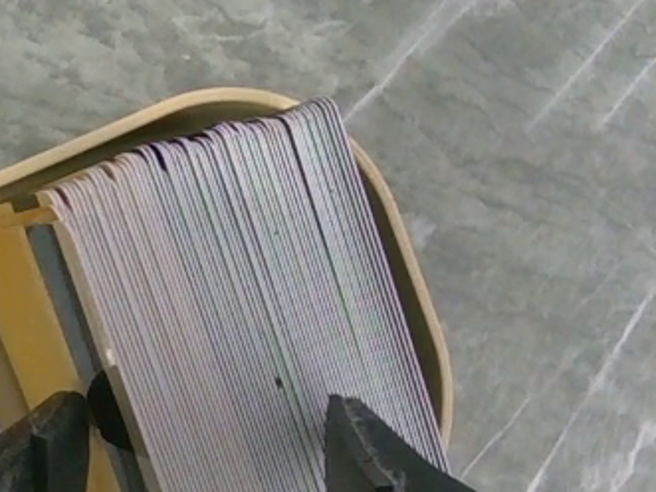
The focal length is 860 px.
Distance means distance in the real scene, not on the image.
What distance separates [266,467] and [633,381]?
166mm

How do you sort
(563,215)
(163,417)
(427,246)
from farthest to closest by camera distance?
(563,215) → (427,246) → (163,417)

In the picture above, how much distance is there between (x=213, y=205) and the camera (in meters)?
0.14

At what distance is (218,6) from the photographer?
0.21 metres

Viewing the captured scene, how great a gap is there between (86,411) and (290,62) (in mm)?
109

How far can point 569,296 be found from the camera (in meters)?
0.26

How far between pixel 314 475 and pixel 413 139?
0.367ft

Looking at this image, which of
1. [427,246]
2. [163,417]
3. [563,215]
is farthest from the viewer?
[563,215]

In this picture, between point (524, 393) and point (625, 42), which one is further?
point (625, 42)

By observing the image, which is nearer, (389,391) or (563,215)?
(389,391)

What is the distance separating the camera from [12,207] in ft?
0.47

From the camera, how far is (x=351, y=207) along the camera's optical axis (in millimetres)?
154

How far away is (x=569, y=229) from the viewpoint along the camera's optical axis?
0.857 ft

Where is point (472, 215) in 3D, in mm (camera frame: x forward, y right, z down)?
(243, 39, -8)

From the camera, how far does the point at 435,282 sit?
0.778 feet

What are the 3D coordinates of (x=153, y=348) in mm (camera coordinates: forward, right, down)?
(135, -28, 16)

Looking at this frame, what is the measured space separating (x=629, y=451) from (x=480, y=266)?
0.08 metres

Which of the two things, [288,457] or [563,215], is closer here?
[288,457]

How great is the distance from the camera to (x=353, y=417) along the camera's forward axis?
0.413 ft

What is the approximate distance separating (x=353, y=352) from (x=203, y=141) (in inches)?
1.77

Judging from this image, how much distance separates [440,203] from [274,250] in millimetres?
101

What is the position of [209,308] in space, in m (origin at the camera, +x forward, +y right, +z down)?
(0.140, -0.020, 0.010)

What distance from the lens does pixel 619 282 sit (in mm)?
271
